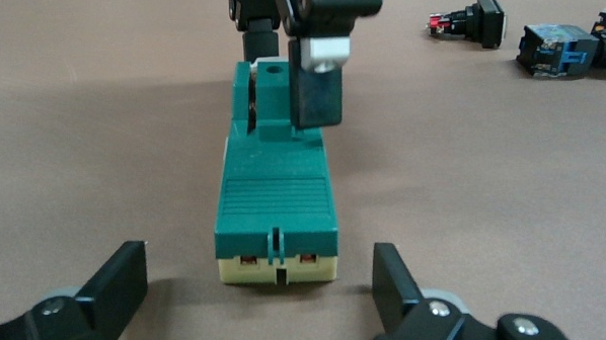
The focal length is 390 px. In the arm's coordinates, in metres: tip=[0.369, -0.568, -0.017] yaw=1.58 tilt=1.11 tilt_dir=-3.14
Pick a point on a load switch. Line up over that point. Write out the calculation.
Load switch: pixel (277, 205)
Going straight down, the gripper lands at: (260, 267)
Error right in the image: about 0.008 m
Error up in the image: about -0.002 m
Image right, in the arm's axes = (cos(yaw), sin(yaw)) = (cos(1.58), sin(1.58)) = (-0.009, 1.000)
Image up, in the arm's axes = (-sin(yaw), cos(yaw)) = (-1.000, -0.009)
Move = error right * image right + error up * image up = 0.008 * (-0.009, 1.000) + (-0.002) * (-1.000, -0.009) = (0.002, 0.008) m
Target = tip + move = (0.369, -0.568) + (0.002, 0.008) = (0.371, -0.560) m
Distance to move = sqrt(0.002^2 + 0.008^2) = 0.008 m
Lined up before the move (within 0.02 m)? 0.008 < 0.02, so yes
